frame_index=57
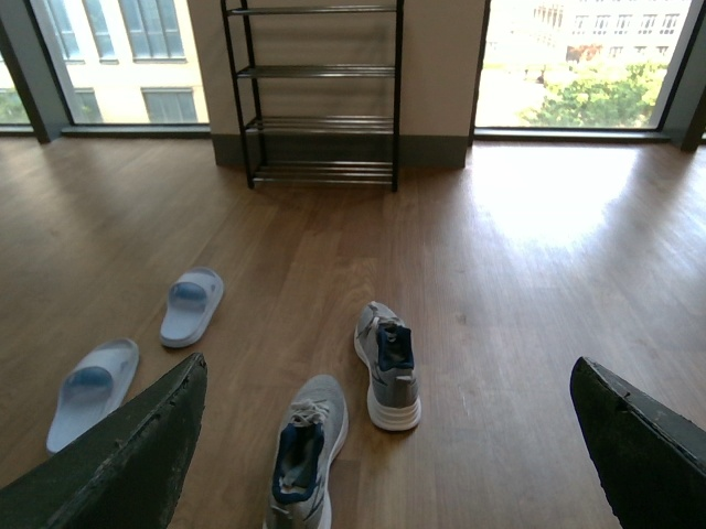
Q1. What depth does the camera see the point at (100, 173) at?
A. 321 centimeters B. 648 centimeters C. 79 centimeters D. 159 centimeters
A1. D. 159 centimeters

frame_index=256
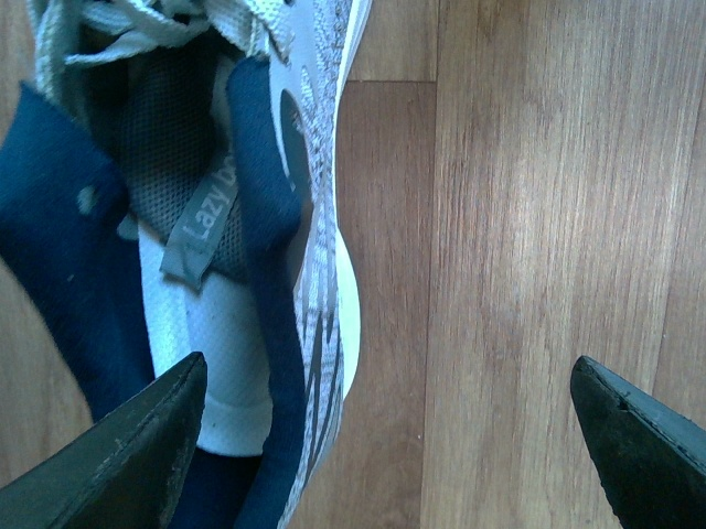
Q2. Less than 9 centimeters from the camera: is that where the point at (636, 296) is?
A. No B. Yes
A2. A. No

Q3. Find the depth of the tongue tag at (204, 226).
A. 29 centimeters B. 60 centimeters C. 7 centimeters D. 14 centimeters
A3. D. 14 centimeters

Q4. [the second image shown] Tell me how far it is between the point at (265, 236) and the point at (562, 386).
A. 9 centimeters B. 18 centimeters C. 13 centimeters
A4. B. 18 centimeters

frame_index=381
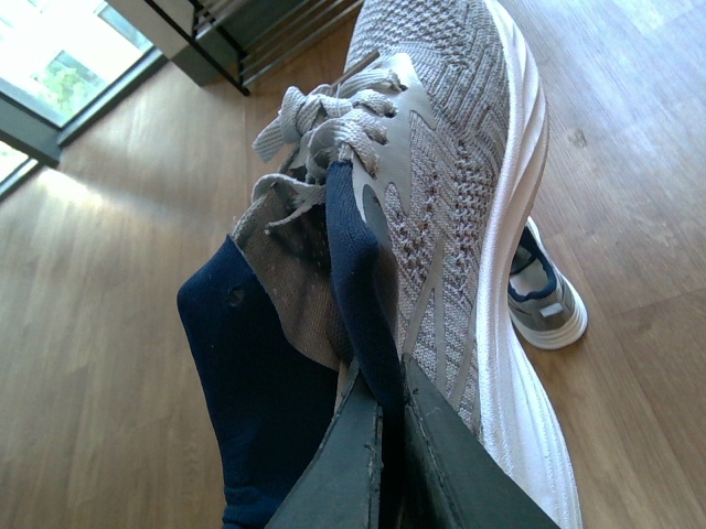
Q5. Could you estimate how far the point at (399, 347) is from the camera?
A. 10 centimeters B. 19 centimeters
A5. A. 10 centimeters

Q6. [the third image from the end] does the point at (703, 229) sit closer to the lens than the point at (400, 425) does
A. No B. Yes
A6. A. No

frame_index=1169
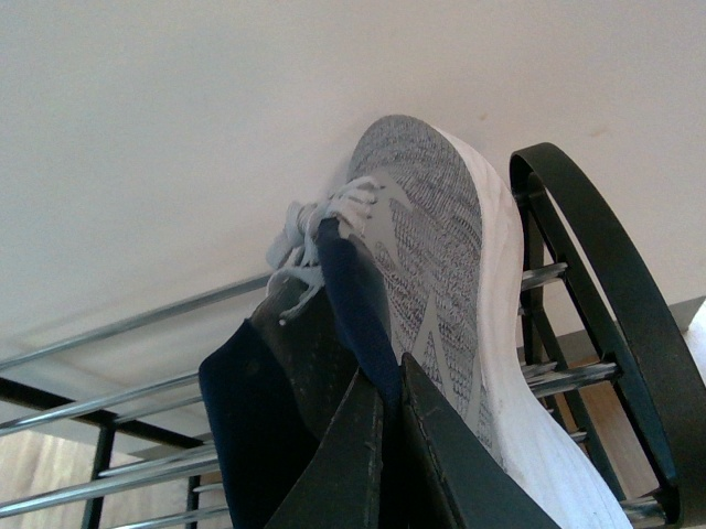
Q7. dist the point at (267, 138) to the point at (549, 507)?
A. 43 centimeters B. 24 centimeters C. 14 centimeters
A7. B. 24 centimeters

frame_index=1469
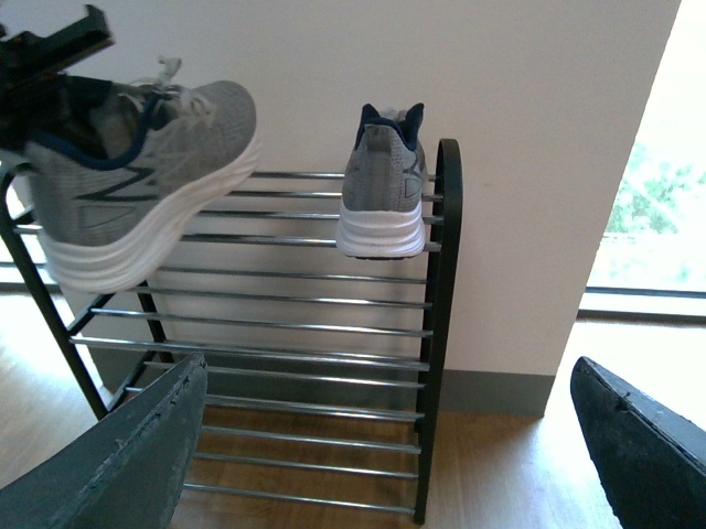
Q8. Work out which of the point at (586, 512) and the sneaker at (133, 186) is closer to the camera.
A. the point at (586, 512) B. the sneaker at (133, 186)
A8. B. the sneaker at (133, 186)

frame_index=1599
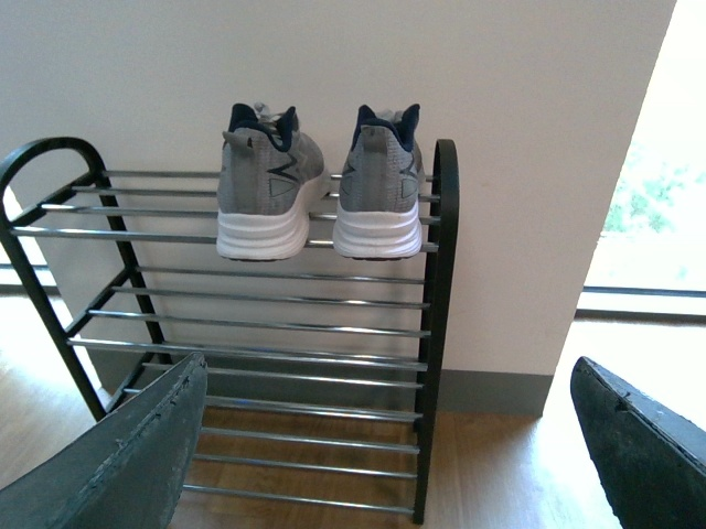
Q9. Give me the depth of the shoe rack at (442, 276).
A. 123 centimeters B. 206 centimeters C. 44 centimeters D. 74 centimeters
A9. C. 44 centimeters

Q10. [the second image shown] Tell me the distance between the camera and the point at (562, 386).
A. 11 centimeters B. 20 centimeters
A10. B. 20 centimeters

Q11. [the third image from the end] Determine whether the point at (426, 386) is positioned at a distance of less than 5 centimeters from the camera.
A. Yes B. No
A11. B. No

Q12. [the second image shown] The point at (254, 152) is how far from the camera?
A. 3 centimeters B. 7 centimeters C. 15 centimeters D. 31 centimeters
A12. B. 7 centimeters

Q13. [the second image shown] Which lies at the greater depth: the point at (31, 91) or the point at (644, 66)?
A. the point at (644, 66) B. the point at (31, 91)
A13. A. the point at (644, 66)

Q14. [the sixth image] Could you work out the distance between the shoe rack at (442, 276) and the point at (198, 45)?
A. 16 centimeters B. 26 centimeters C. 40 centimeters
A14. C. 40 centimeters

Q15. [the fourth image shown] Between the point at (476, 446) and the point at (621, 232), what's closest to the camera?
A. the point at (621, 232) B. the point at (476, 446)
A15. B. the point at (476, 446)

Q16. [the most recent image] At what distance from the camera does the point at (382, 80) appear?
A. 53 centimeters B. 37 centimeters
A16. A. 53 centimeters

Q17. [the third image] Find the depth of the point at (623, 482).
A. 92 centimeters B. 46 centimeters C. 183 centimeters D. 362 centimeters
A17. B. 46 centimeters

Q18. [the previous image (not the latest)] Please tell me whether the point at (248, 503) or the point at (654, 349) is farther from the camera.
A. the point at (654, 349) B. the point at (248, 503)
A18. A. the point at (654, 349)

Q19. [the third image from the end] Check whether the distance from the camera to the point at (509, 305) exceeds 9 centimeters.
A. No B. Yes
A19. B. Yes

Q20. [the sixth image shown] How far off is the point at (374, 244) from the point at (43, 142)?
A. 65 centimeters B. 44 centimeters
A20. B. 44 centimeters

